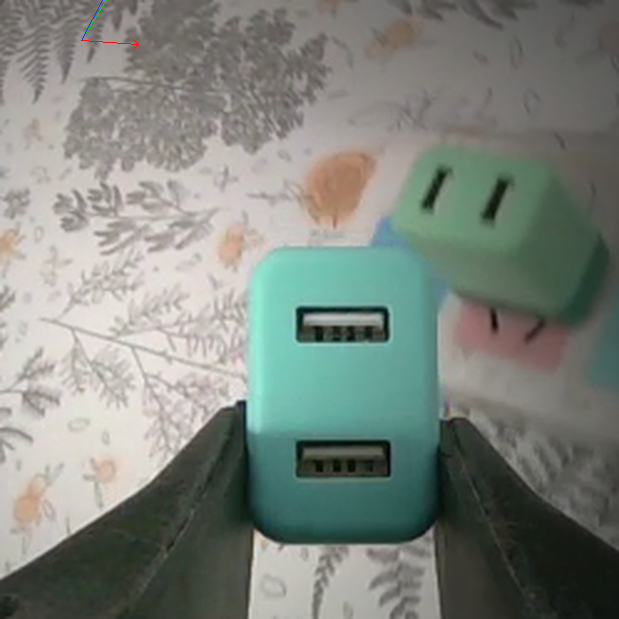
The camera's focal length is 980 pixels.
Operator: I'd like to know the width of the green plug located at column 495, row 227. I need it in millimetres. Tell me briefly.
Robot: I'd put it at 56mm.
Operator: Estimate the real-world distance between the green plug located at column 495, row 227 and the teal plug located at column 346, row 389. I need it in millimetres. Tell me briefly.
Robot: It's about 110mm.
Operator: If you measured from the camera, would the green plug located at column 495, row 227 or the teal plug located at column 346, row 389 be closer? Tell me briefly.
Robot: That would be the teal plug.
